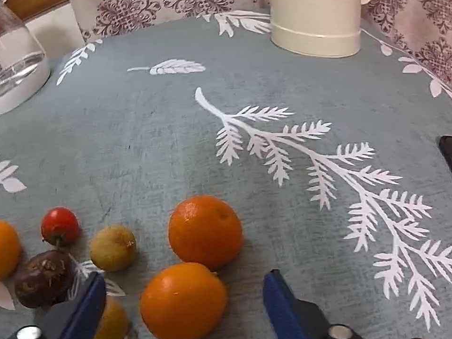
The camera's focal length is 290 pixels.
Question: Someone sharing the camera's viewpoint is told to glance toward the red tomato located at 59,228. With 12 o'clock straight ahead, should they glance nearer 9 o'clock or 3 o'clock?
Answer: 9 o'clock

Question: Suppose the red tomato located at 59,228 gets nudged to the right in the picture; would it end up more centred?
Answer: yes

Question: Which way should the camera turn, left or right, for the yellow-green fruit located at 112,247 to still be visible after whatever is at the centre of the current view has left the frame?
Answer: left

